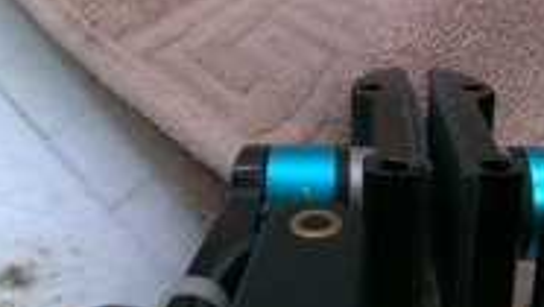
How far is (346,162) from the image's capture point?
87 millimetres

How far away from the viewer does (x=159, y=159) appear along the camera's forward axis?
0.129 meters

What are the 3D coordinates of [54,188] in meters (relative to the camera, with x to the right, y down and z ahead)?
(-0.045, 0.007, 0.139)

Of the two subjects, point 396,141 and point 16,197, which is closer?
point 396,141

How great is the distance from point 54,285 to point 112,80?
41 mm

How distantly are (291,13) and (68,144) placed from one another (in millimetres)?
58

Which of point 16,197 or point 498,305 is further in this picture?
point 16,197

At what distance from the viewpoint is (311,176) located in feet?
0.282

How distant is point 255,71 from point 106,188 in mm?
39

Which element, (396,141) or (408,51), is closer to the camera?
(396,141)

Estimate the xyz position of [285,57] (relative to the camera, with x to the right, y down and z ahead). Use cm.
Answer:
(0.3, -2.2, 14.1)

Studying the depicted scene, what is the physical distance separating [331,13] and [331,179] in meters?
0.075

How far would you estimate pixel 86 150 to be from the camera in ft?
0.468

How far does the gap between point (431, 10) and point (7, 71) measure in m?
0.100

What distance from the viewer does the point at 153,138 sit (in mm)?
131

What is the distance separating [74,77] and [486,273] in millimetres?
103

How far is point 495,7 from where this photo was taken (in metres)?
0.149

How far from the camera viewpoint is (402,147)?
0.085m

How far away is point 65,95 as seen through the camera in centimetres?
14.8

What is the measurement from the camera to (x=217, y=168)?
0.115 meters

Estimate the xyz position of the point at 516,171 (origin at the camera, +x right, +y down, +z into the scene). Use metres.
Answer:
(0.030, 0.002, 0.076)
